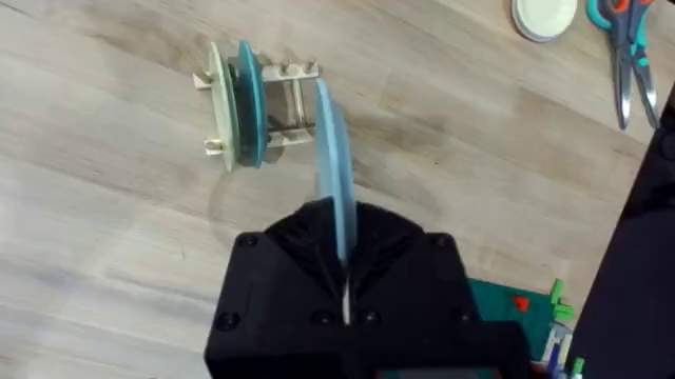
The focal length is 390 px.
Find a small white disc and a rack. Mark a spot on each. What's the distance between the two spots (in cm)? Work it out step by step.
Small white disc: pixel (545, 16), depth ≈ 45.0 cm
Rack: pixel (276, 103), depth ≈ 41.7 cm
Gap in the image plane ≈ 32.7 cm
Depth gap = 45.0 − 41.7 = 3.3 cm
Distance = √(gap in the image plane² + depth gap²) = √(32.7² + 3.3²) = 32.9 cm
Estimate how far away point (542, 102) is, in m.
0.482
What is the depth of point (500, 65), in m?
0.464
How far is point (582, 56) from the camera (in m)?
0.486
